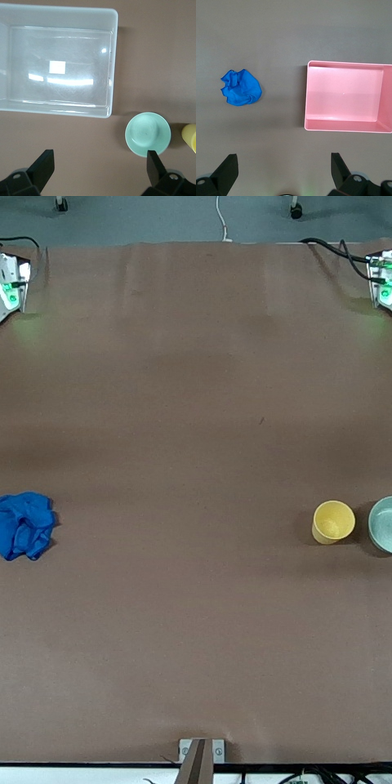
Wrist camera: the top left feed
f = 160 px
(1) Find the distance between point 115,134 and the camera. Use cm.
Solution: around 46 centimetres
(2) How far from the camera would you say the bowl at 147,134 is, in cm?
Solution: around 45 centimetres
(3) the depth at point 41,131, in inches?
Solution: around 19 inches
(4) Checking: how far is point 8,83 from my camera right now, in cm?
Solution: around 48 centimetres
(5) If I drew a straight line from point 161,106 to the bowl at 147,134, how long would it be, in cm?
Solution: around 9 centimetres
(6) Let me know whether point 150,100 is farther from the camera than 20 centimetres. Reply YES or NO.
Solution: YES
